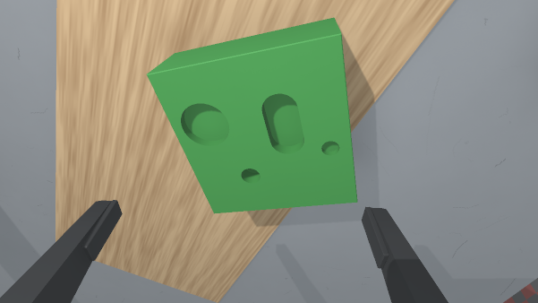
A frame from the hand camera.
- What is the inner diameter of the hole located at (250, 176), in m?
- 0.013 m
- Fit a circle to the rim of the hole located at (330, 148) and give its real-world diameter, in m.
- 0.010 m
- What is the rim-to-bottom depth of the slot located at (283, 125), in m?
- 0.008 m
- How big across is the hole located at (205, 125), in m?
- 0.029 m
